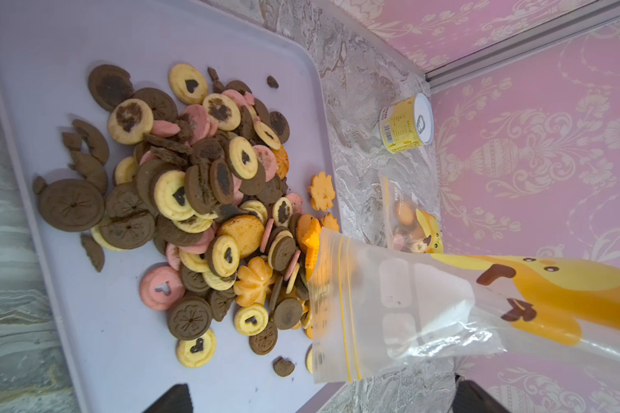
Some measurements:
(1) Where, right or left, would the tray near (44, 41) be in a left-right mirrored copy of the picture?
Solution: right
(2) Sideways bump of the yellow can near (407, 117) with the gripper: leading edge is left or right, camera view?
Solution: right
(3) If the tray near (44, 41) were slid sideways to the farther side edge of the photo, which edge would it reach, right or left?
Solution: right
